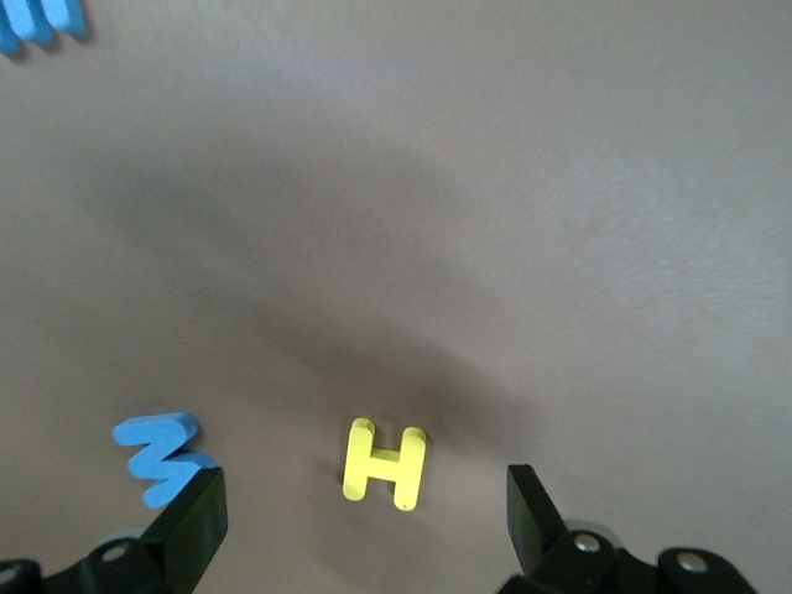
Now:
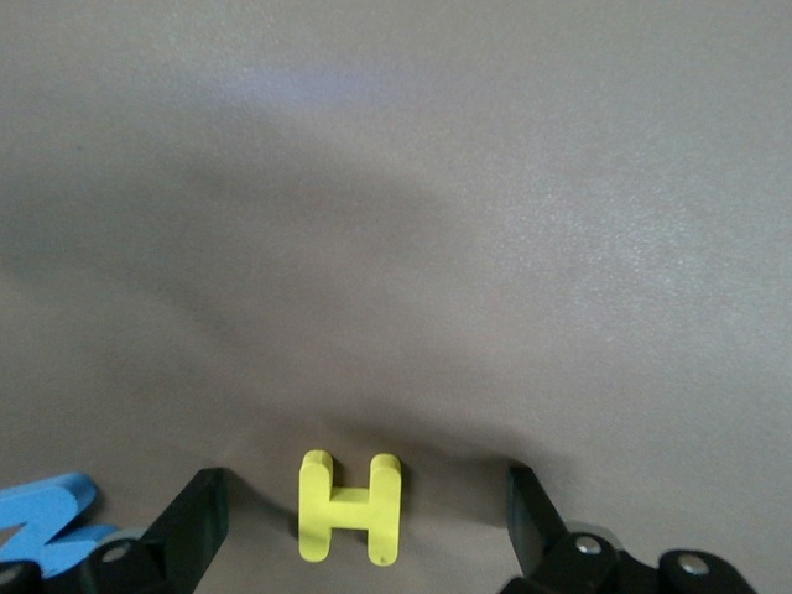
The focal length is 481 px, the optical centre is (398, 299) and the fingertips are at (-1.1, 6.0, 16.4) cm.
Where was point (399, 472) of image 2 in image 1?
[424, 442]
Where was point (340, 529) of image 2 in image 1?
[375, 478]
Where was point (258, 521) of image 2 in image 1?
[313, 464]
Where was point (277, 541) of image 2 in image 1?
[326, 480]
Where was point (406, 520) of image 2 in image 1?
[427, 475]
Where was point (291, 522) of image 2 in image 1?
[338, 468]
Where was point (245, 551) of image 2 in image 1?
[300, 486]
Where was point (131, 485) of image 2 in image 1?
[223, 426]
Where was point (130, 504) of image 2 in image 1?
[221, 440]
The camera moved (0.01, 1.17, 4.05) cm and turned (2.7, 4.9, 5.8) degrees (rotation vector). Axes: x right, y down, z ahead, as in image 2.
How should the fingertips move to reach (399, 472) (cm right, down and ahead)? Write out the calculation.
Match in image 1: (424, 442)
Lens distortion: small
With the camera's turn undone = (424, 442) rotated by (-2.7, -4.9, -5.8) degrees = (399, 465)
Parallax in y = 465 - 472 = -7 px, too small to triangulate
Depth ≈ 13.6 cm
Right of the camera = (x - centre x) · depth / focal length = (399 - 398) · 13.6 / 481 = 0.0 cm
Down from the camera = (y - centre y) · depth / focal length = (472 - 299) · 13.6 / 481 = 4.9 cm
Offset = (right, down, depth) - fingertips = (0.0, 4.9, 13.6) - (-1.1, 6.0, 16.4) = (1.1, -1.1, -2.8) cm
Would closing now pinch that exact spot? maybe
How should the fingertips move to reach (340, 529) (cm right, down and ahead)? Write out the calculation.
Match in image 1: (375, 478)
Lens distortion: small
With the camera's turn undone = (375, 478) rotated by (-2.7, -4.9, -5.8) degrees = (353, 509)
Parallax in y = 509 - 529 = -20 px
Pixels from centre = 509 - 299 = 210 px
Depth = (focal length · move down - pixels from centre · move ahead) / parallax = (481 · 1.17 - 210 · 4.05) / (-20) = (562.77 - 850.5) / (-20) = -287.73 / (-20) = 14.4 cm
Right of the camera = (x - centre x) · depth / focal length = (340 - 398) · 14.4 / 481 = -1.7 cm
Down from the camera = (y - centre y) · depth / focal length = (529 - 299) · 14.4 / 481 = 6.9 cm
Offset = (right, down, depth) - fingertips = (-1.7, 6.9, 14.4) - (-1.1, 6.0, 16.4) = (-0.6, 0.9, -2.0) cm
Would closing now pinch that exact spot? yes
